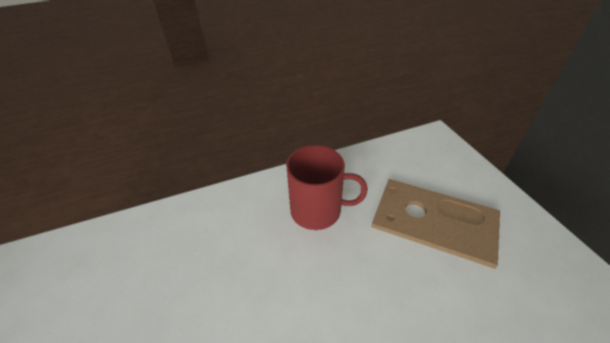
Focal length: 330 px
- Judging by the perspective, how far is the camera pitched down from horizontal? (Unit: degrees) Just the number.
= 45
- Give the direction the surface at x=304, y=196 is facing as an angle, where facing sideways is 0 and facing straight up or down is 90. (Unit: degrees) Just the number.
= 0
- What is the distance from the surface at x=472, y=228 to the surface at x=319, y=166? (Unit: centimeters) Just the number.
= 25
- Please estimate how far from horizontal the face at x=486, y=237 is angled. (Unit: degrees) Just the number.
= 0
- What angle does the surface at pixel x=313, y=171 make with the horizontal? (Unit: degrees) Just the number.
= 90
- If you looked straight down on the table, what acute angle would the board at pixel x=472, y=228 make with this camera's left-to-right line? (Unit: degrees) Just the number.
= 24
